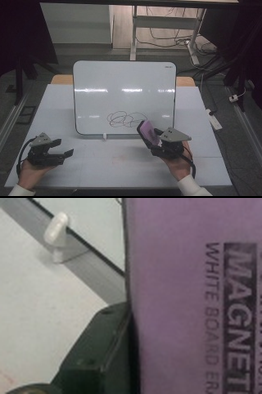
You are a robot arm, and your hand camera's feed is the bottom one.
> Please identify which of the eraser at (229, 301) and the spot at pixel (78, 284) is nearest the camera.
The eraser at (229, 301).
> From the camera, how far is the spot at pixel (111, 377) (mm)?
72 millimetres.
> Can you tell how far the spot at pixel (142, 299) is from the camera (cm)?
8.5 centimetres.
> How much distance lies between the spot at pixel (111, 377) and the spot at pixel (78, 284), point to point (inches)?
7.8 inches.
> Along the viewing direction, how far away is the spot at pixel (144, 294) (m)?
0.085 metres.
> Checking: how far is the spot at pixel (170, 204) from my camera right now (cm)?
8.2 centimetres.
